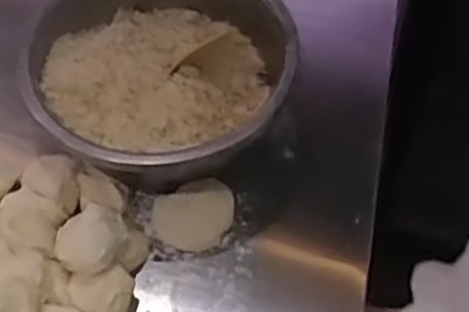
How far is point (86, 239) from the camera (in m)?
0.446
